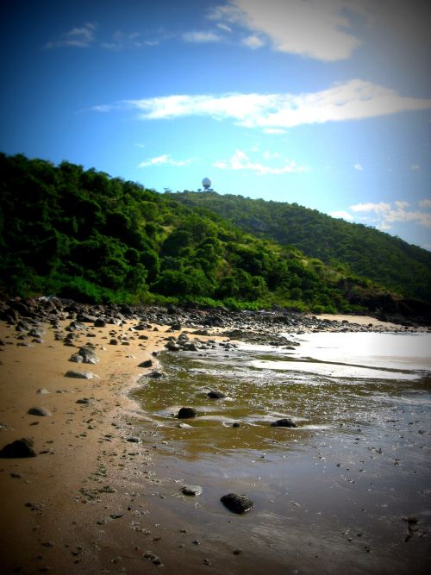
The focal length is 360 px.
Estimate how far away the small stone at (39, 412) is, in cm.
555.9
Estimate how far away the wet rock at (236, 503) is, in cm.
356.8
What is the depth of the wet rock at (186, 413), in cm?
613.3
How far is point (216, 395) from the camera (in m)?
7.383
